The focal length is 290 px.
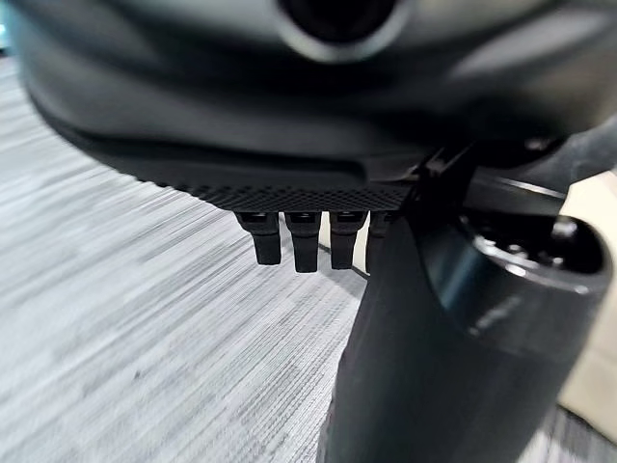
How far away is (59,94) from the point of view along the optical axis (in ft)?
0.149

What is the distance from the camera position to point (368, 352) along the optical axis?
0.078 m

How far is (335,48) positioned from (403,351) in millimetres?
60

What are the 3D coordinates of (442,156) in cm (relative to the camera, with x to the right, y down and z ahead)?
(2.5, -1.8, 6.1)

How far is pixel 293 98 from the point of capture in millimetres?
50

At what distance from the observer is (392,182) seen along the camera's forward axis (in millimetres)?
71

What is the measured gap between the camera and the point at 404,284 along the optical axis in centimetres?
6.7

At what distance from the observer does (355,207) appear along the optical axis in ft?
0.293

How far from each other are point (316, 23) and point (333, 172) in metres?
0.028

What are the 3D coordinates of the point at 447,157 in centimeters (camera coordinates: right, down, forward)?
(2.6, -1.8, 6.1)

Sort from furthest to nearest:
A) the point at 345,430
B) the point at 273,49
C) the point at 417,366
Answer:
the point at 345,430 > the point at 417,366 > the point at 273,49

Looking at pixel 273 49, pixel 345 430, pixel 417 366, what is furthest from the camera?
pixel 345 430

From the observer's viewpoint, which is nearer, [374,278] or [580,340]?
[580,340]

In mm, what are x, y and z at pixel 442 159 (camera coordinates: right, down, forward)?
(25, -17, 61)

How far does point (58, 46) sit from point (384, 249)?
73 millimetres

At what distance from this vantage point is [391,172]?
0.065 metres

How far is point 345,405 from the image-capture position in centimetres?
8.9

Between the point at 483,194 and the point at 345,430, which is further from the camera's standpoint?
the point at 345,430

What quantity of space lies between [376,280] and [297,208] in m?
0.033

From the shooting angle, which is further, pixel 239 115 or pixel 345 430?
pixel 345 430

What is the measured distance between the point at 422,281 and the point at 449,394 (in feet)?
0.082

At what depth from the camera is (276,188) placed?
75 mm

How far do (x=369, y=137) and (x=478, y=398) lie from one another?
5.7cm
